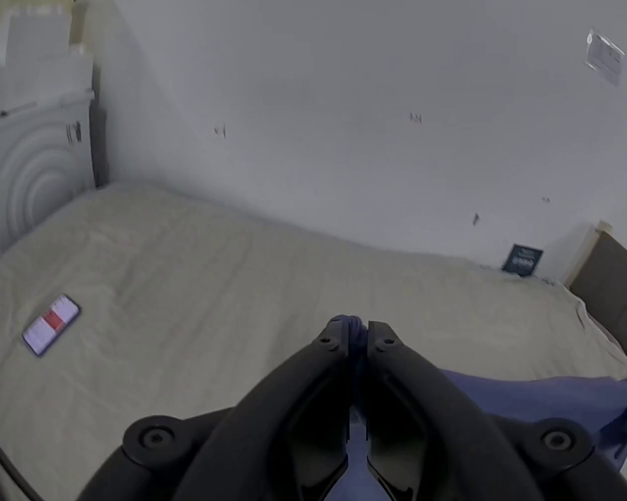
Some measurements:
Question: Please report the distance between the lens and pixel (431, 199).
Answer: 912 mm

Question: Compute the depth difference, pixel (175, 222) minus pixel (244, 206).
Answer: -189 mm

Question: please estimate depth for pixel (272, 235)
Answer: 934 mm

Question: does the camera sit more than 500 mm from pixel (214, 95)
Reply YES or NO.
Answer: YES

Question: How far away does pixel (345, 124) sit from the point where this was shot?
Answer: 826 mm

